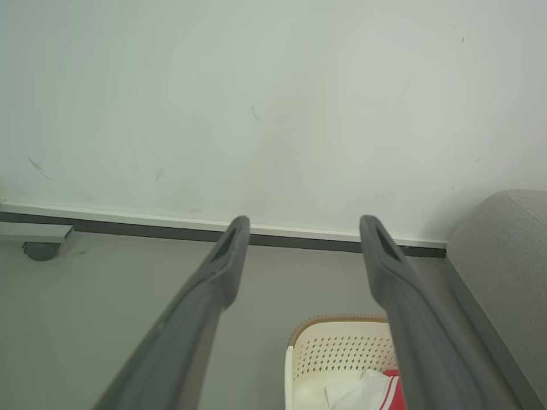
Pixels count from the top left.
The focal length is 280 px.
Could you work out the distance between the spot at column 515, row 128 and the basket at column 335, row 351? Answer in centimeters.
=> Straight line: 69.9 centimeters.
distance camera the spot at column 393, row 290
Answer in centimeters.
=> It's roughly 7.8 centimeters from the lens.
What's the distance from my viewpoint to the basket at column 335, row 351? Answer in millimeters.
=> Roughly 498 millimeters.
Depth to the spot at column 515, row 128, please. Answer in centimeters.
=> Maybe 63.6 centimeters.
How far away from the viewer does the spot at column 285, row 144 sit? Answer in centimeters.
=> Close to 64.9 centimeters.
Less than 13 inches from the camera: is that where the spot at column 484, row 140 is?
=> No
